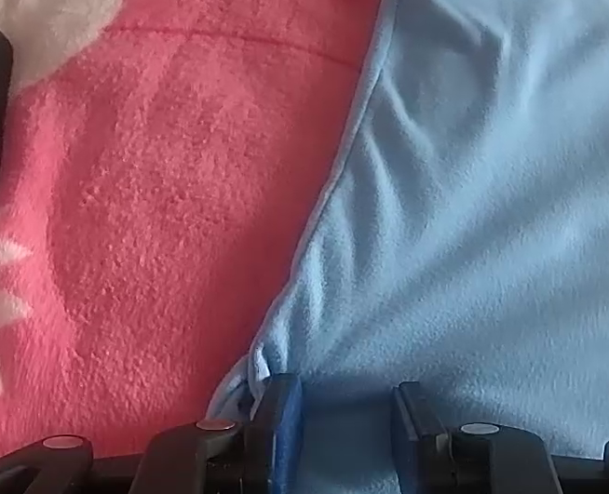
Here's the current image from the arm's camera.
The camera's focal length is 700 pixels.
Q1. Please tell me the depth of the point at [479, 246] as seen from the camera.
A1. approximately 7.2 inches

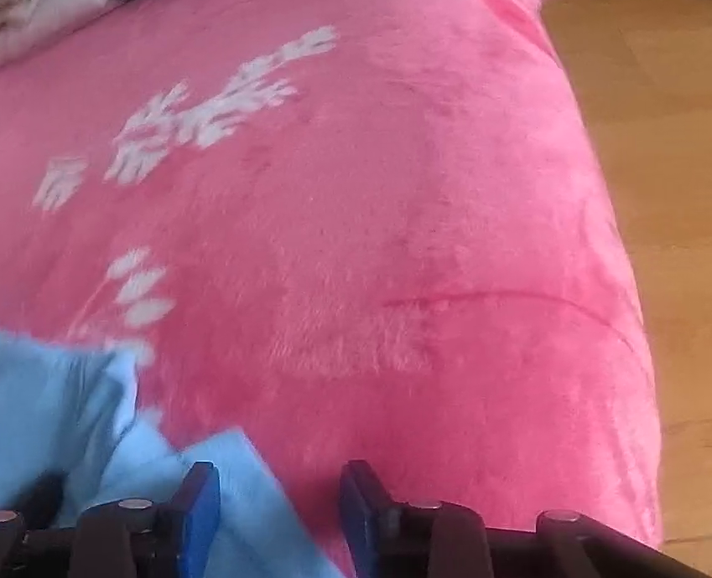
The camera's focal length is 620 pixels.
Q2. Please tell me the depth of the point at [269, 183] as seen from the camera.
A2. approximately 9.7 inches

